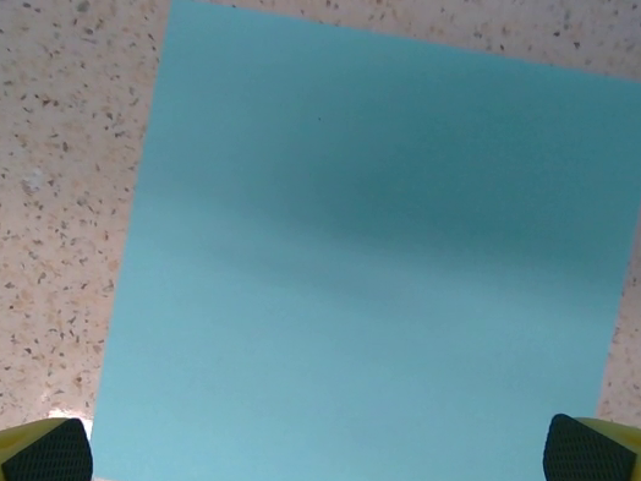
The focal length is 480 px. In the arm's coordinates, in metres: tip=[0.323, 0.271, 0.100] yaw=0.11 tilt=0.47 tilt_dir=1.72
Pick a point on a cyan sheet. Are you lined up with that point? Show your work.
Cyan sheet: pixel (384, 225)
Going straight down, the gripper lands at: (322, 356)
Offset right in the picture ≈ 0.025 m
Offset up in the picture ≈ 0.050 m
Picture right, in the arm's axes = (cos(yaw), sin(yaw)) = (cos(0.11), sin(0.11)) = (0.994, 0.110)
Picture up, in the arm's axes = (-sin(yaw), cos(yaw)) = (-0.110, 0.994)
Move = offset right · picture right + offset up · picture up = 0.025 · (0.994, 0.110) + 0.050 · (-0.110, 0.994) = (0.019, 0.052) m
Target = tip + move = (0.323, 0.271) + (0.019, 0.052) = (0.342, 0.323) m
Distance to move = √(0.019² + 0.052²) = 0.055 m
Lined up (within 0.02 m)? 0.055 ≥ 0.02, so no
